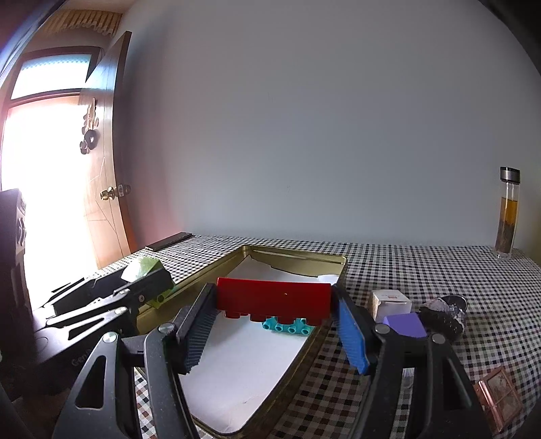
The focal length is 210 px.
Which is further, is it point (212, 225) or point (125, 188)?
point (125, 188)

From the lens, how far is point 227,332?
22.8 centimetres

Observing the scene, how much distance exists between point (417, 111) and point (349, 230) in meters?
0.35

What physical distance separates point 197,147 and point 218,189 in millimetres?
170

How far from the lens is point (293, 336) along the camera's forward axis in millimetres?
215

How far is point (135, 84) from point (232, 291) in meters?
1.17

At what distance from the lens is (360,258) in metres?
0.40

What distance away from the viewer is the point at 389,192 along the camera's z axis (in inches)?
16.60

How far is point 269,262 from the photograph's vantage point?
0.38 meters

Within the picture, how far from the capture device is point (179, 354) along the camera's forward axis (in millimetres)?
62

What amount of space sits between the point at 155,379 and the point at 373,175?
0.50 metres

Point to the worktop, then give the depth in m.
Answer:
[440,270], 0.294 m

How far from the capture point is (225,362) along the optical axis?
0.597 ft

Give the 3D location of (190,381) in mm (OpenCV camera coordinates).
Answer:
(-82, 148, 153)

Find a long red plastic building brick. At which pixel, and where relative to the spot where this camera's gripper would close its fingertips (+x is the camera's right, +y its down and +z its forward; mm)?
[273,299], offset (-1, -2, -27)

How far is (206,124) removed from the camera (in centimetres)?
57.6

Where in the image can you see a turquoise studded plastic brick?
(286, 326)

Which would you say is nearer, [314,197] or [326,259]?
[326,259]

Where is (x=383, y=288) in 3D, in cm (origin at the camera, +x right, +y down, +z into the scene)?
(17.5, 8.9, 28.8)
